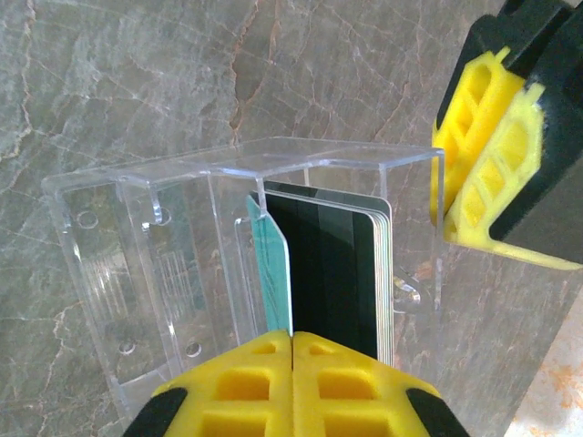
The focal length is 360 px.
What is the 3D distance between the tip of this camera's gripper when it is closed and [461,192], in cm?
7.0

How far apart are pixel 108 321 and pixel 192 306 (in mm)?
37

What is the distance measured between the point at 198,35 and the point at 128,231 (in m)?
0.089

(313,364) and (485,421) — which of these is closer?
(313,364)

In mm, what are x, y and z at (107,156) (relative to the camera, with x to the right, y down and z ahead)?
(-76, -24, 142)

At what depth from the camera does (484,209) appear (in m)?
0.101

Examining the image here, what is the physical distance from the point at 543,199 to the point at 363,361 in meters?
0.054

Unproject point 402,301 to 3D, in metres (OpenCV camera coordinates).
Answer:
(0.080, 0.064, 0.265)

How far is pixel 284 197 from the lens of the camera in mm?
114

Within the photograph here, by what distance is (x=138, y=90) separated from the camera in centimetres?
14.3

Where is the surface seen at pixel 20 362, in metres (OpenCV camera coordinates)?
(-0.111, 0.059, 0.142)

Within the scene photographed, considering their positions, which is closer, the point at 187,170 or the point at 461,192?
the point at 461,192

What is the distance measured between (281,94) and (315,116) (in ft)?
0.078

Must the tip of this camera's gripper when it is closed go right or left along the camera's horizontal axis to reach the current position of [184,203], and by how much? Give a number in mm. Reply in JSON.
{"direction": "left", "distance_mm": 51}

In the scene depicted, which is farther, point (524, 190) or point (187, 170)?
point (187, 170)

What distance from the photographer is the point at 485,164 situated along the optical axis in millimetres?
100

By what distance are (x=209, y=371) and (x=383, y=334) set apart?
4.8 centimetres

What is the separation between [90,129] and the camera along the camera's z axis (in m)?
0.138

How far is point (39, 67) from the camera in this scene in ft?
0.412

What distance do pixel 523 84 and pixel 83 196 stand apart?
5.99 inches

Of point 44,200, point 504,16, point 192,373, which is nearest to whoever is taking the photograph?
point 192,373

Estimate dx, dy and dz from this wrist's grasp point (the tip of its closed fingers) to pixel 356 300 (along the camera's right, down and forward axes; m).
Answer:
(0.017, -0.012, 0.005)

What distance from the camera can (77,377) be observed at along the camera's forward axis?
0.508 feet

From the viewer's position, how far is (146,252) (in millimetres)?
159

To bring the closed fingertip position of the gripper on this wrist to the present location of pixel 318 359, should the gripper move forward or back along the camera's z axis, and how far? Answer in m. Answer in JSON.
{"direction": "back", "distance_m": 0.019}

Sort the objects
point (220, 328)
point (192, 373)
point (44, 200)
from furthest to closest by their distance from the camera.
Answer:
point (220, 328) > point (44, 200) > point (192, 373)

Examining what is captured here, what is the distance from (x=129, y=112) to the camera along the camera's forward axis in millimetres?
143
